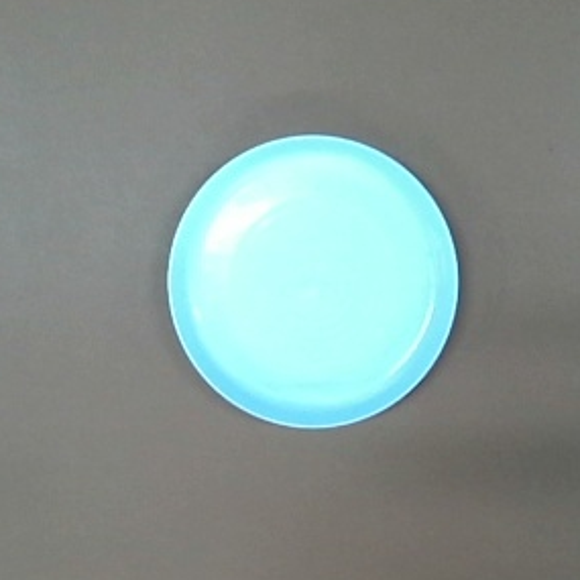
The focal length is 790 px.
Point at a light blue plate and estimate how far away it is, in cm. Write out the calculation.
Location: (312, 281)
Edge pixels: (267, 420), (359, 143)
Apparent size = sqrt((359 - 267)^2 + (420 - 143)^2) = 292 px
Real size ≈ 18.5 cm
Distance = focal length * real size / apparent size = 790 * 18.5 / 292 = 50.1 cm
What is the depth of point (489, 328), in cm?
52.2
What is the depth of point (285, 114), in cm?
50.1
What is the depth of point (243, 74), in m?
0.497
